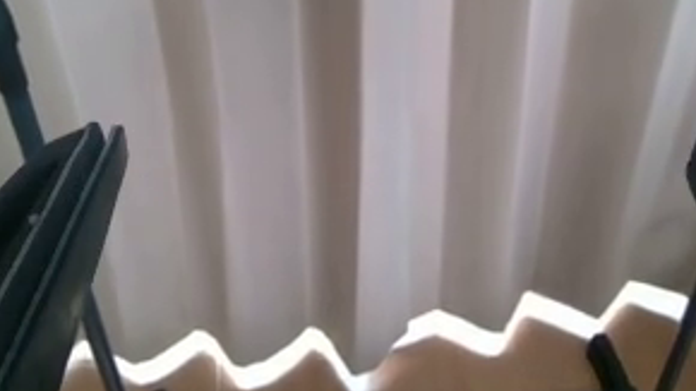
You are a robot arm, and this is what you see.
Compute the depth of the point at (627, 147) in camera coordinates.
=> 45.3 in
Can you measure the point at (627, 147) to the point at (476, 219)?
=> 9.8 in
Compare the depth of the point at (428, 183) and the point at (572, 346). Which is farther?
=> the point at (572, 346)
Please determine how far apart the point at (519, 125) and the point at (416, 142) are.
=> 5.7 in
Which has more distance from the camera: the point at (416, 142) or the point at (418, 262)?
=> the point at (418, 262)
